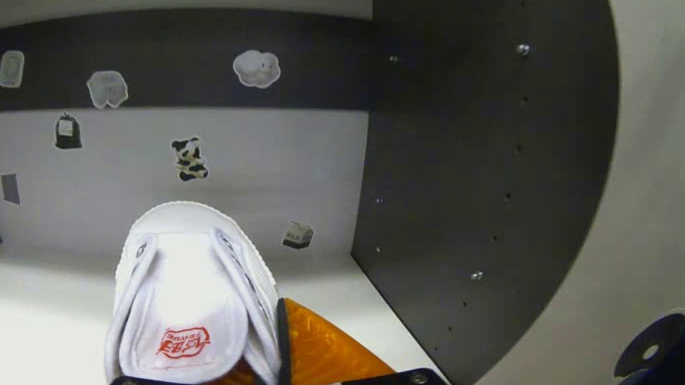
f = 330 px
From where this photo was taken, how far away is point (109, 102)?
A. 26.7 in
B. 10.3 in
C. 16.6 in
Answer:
B
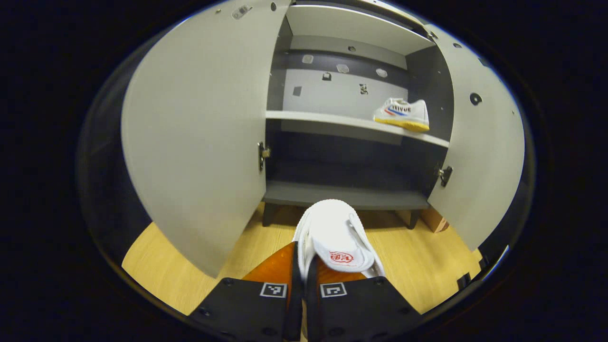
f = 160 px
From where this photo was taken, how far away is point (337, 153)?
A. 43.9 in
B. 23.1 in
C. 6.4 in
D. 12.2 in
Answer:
B
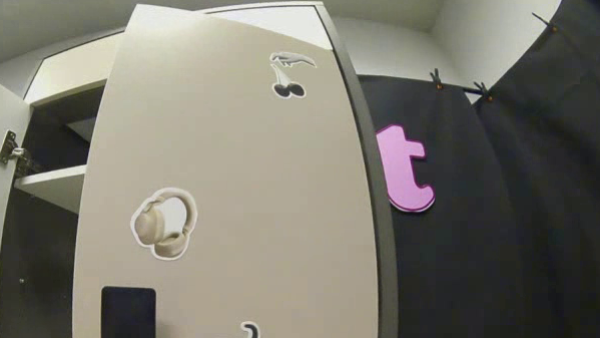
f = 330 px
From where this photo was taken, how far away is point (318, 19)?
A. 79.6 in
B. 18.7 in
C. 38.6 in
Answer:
B
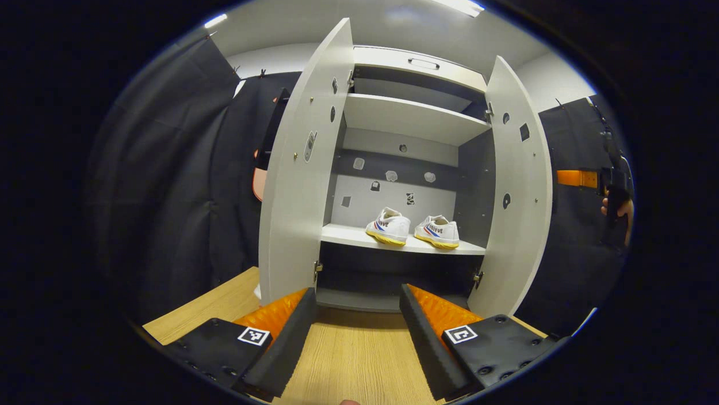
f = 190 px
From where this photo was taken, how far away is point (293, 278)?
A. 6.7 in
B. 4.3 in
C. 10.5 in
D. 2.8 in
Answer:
C
